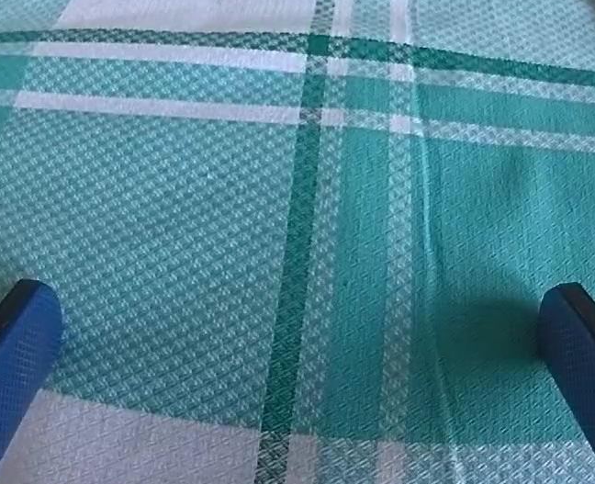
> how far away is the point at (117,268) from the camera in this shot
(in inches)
About 4.7 inches
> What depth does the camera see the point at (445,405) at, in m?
About 0.107 metres
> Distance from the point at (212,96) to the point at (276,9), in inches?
About 1.4 inches
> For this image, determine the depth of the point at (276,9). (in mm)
About 151 millimetres
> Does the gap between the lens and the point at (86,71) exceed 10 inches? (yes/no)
No
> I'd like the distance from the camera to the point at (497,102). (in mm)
About 137 millimetres
